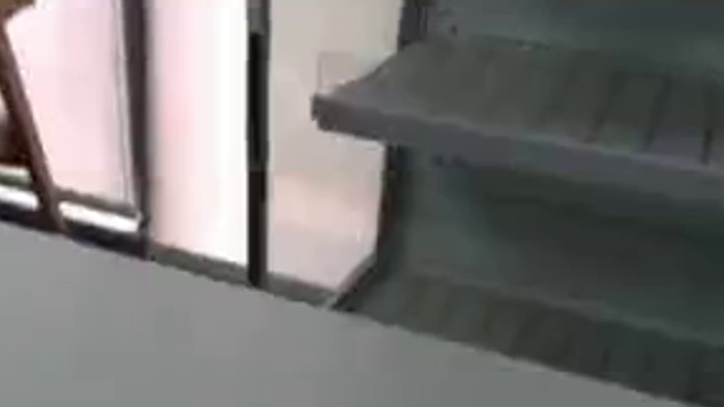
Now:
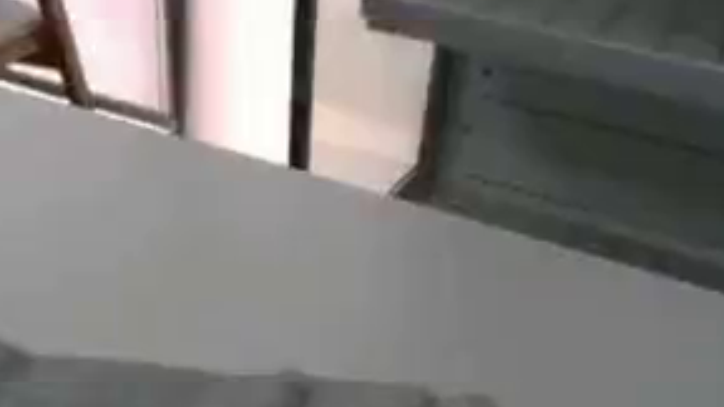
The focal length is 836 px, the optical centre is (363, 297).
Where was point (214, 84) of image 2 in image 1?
[180, 173]
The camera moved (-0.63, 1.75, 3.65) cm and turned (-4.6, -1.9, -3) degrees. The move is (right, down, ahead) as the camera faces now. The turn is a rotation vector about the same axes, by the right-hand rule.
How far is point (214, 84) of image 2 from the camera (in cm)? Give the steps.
In image 1: (180, 173)
Lens distortion: small
With the camera's turn undone = (180, 173) rotated by (4.6, 1.9, 3) degrees = (215, 96)
Disparity in y = 96 − 84 = 12 px
Pixels from centre = 96 − 297 = -201 px
Depth = (focal length × move down − pixels from centre × move ahead) ÷ disparity = (836 × 1.75 − (-201) × 3.65) ÷ 12 = (1463 − (-733.65)) ÷ 12 = 2196.65 ÷ 12 = 183.1 cm
